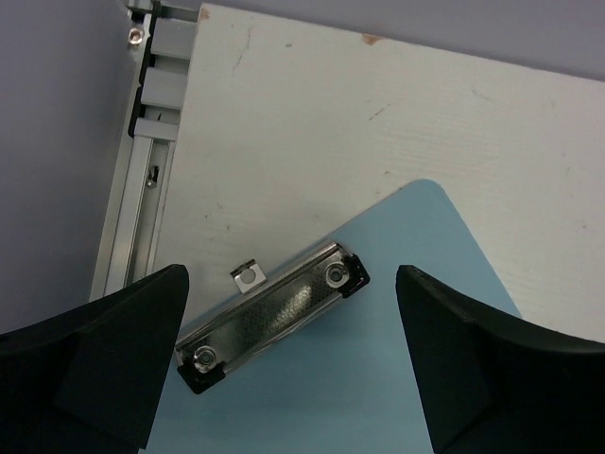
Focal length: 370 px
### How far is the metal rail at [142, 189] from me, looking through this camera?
Looks like 17.3 centimeters.

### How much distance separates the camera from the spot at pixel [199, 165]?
It's roughly 16.7 centimeters from the lens.

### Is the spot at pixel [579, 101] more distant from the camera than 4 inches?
Yes

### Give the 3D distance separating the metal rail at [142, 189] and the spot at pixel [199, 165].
Best guess: 3.1 centimeters.

